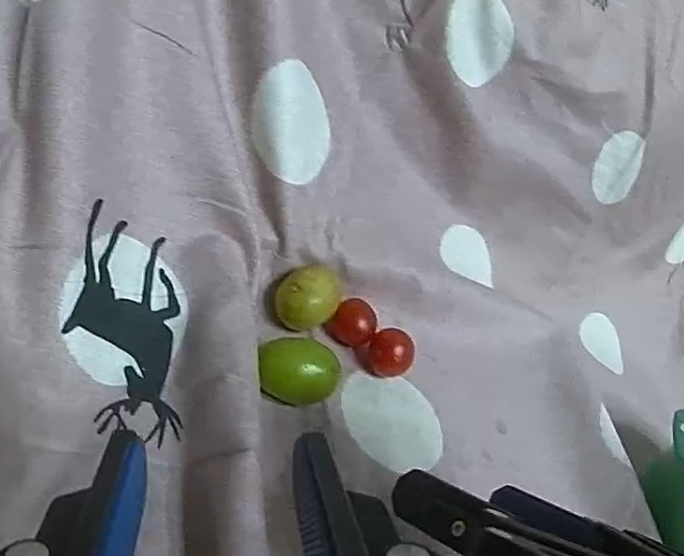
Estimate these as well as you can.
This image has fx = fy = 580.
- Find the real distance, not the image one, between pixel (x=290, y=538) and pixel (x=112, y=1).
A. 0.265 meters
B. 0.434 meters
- A.
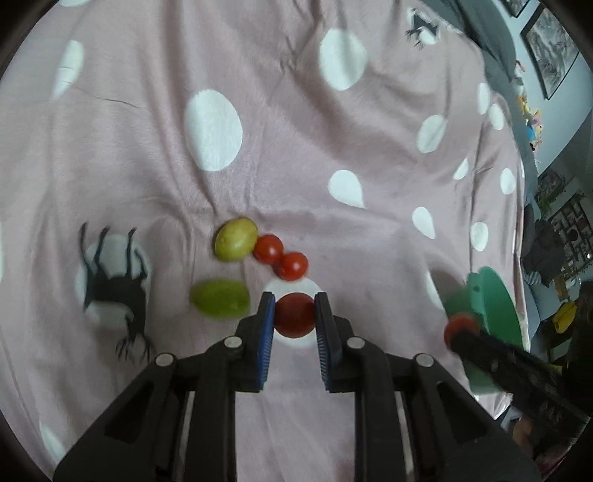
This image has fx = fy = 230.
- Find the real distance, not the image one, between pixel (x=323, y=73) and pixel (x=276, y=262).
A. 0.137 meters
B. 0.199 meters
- B.
